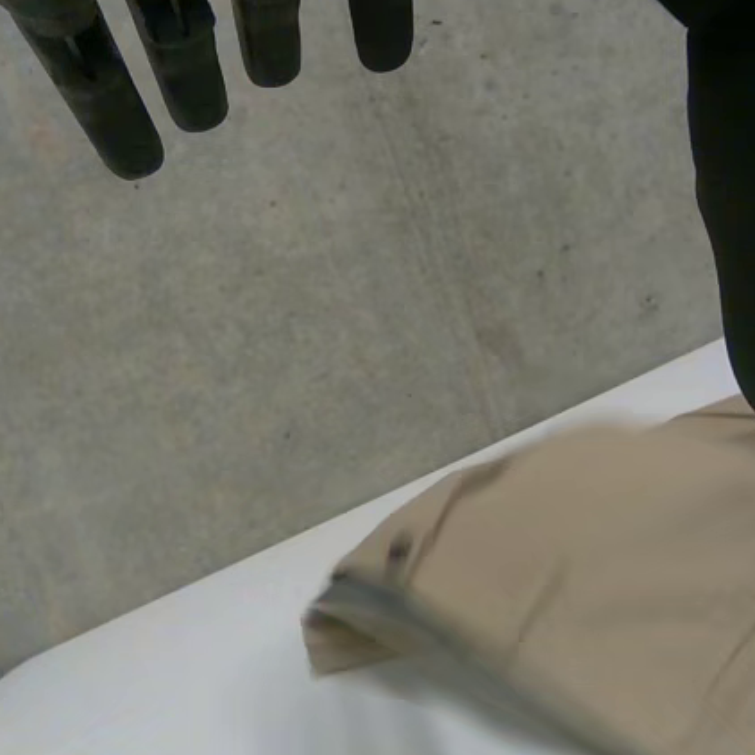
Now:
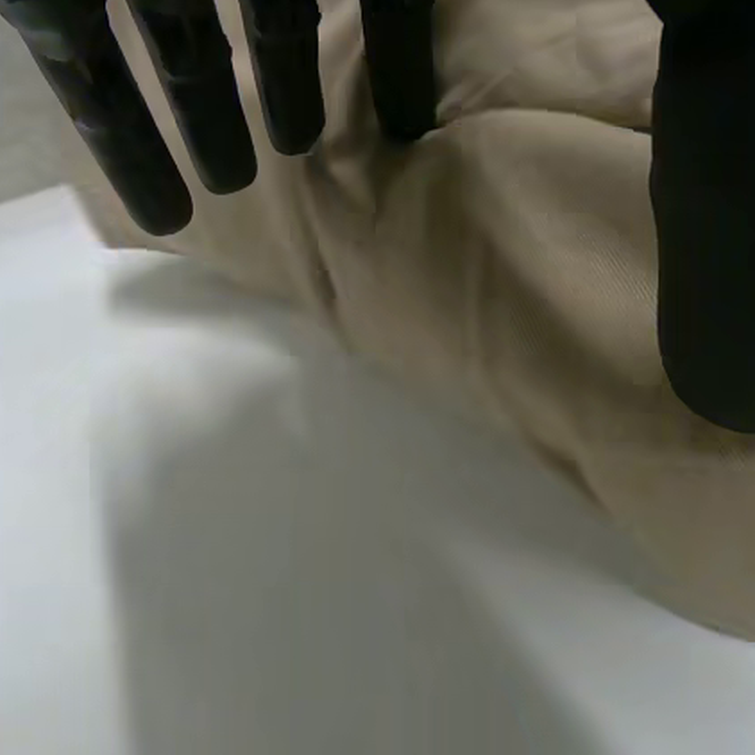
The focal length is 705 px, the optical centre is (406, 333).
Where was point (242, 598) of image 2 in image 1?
out of view
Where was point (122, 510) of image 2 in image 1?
out of view
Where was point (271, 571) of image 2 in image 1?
out of view
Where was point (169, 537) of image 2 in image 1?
out of view
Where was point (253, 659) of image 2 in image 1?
out of view
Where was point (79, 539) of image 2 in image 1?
out of view
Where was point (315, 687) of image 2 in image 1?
out of view
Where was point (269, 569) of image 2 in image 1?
out of view
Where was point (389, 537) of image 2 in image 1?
out of view
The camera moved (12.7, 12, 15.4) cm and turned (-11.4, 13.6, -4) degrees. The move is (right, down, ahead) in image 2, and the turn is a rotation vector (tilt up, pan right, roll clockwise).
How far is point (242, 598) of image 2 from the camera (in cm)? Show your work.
In image 1: out of view, so can't triangulate
Depth ~ 26.1 cm
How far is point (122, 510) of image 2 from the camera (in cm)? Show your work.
In image 1: out of view, so can't triangulate
Depth ~ 29.9 cm
